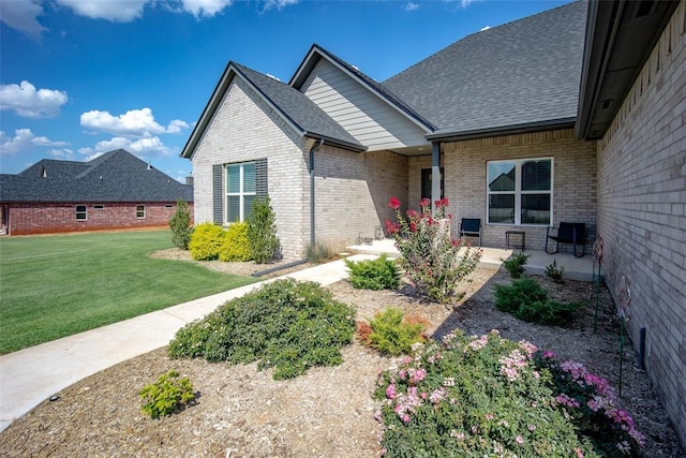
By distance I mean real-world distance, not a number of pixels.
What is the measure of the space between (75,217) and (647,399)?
31.8m

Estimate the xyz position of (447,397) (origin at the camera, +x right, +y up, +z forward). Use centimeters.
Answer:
(71, -114, 215)

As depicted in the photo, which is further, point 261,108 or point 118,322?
point 261,108

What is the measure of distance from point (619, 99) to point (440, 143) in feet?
15.9

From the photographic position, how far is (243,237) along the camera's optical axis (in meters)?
9.21

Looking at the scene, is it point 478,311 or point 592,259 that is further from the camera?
point 592,259

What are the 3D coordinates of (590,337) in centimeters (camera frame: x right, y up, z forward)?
(289, -127, 372)

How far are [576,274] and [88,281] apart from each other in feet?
33.7

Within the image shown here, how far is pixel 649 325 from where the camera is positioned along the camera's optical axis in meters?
2.85

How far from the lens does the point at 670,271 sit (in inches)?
92.2

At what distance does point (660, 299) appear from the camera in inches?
100

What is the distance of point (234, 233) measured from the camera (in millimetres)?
9336

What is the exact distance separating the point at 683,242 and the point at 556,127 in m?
6.13

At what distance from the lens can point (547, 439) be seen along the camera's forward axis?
182cm

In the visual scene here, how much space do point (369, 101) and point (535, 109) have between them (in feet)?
15.2

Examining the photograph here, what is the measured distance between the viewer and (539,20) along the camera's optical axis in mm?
11258

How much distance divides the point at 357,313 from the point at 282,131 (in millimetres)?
6408

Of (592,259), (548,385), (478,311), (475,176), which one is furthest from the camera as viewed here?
(475,176)

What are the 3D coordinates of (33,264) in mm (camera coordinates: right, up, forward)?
(-9120, -1043, 9367)

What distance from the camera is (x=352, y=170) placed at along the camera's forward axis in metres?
10.4

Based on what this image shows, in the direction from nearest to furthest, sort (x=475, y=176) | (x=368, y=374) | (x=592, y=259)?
(x=368, y=374) < (x=592, y=259) < (x=475, y=176)

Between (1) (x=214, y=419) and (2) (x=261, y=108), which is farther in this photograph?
(2) (x=261, y=108)

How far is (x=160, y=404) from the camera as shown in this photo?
240cm
